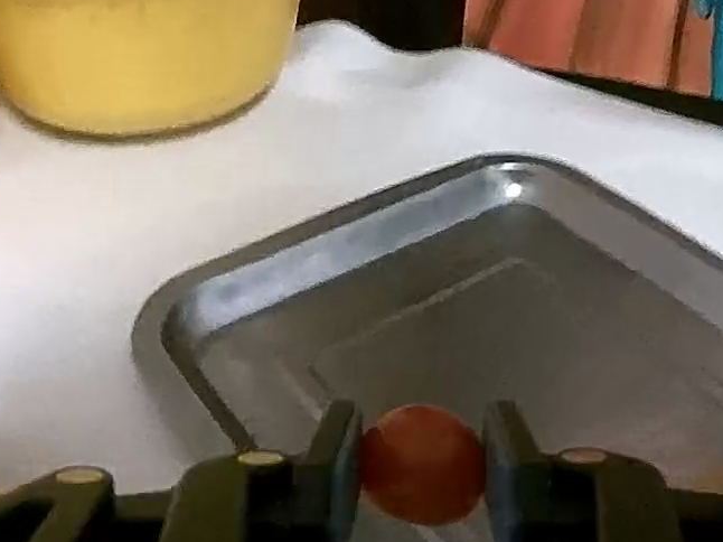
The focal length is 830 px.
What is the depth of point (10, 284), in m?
0.304
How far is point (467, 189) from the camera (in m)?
0.358
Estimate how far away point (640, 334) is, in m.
0.299
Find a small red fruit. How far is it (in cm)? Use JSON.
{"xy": [422, 463], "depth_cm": 13.5}
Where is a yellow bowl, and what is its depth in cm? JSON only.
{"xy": [161, 53], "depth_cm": 36.4}
